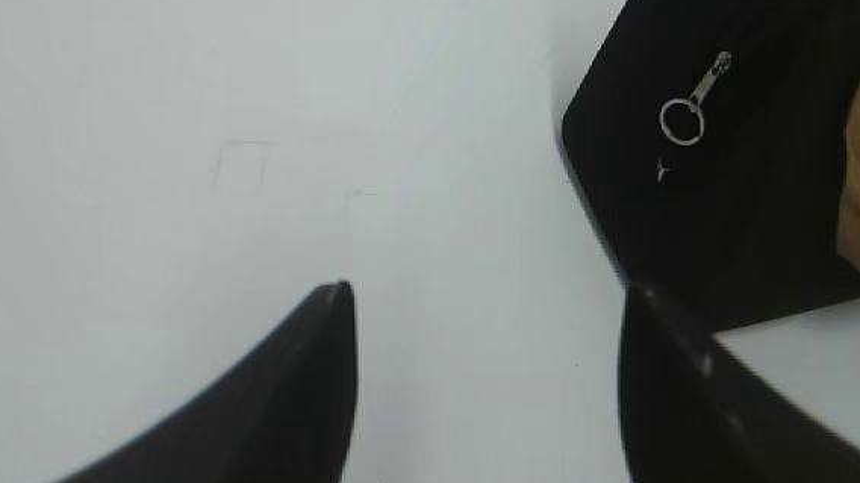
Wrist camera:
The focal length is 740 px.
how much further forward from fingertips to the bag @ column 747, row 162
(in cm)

20.1

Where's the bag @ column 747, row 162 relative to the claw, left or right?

right

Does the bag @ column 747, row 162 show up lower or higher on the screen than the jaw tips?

higher

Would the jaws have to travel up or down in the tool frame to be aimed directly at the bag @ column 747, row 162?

down

